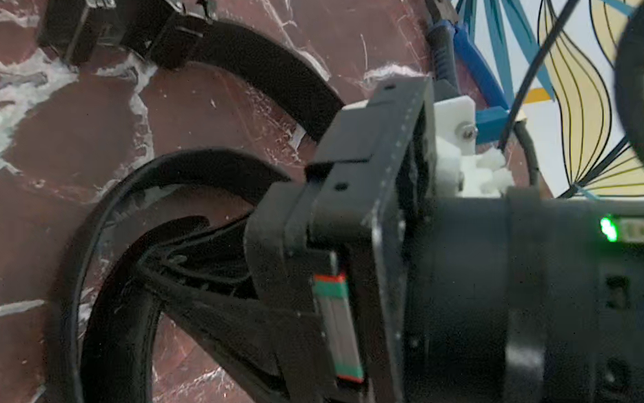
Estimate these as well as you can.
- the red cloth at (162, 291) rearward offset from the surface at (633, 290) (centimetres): Not in view
- farther object (the surface at (206, 114) | the loose belt at (112, 374)): surface at (206, 114)
